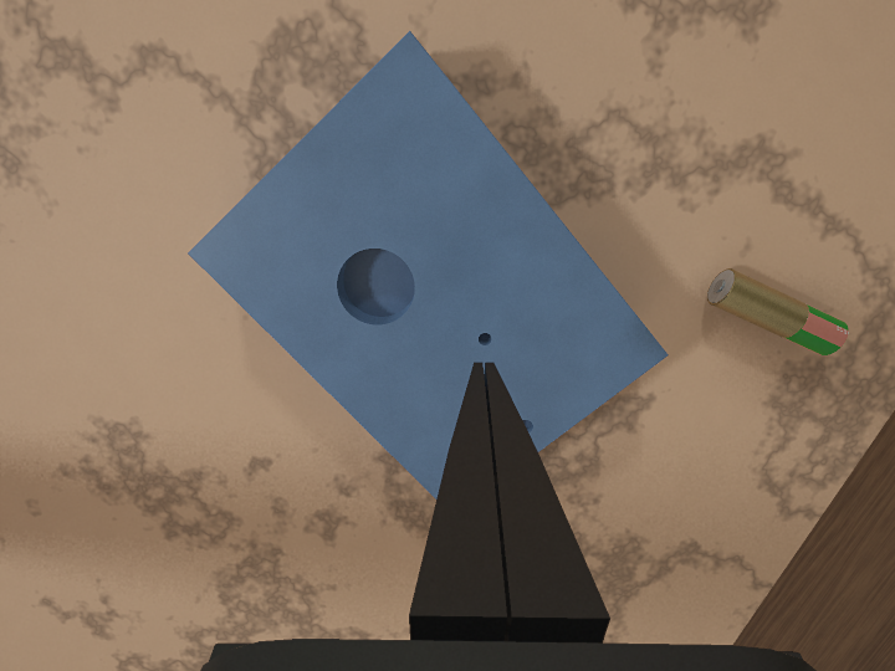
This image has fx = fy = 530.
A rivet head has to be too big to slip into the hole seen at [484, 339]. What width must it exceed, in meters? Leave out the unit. 0.006
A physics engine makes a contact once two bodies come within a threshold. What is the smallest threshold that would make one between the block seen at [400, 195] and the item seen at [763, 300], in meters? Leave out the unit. 0.038
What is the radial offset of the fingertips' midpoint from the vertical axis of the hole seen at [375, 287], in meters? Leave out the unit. 0.047
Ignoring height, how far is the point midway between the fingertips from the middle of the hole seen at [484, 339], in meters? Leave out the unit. 0.012
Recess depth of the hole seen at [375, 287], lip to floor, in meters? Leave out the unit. 0.015
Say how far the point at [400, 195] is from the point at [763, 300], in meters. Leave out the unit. 0.192
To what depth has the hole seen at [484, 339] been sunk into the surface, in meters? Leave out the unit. 0.007
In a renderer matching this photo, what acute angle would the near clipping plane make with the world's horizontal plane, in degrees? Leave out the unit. 17
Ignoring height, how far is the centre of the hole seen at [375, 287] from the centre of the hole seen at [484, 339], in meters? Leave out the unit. 0.056
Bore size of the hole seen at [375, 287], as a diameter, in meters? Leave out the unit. 0.036
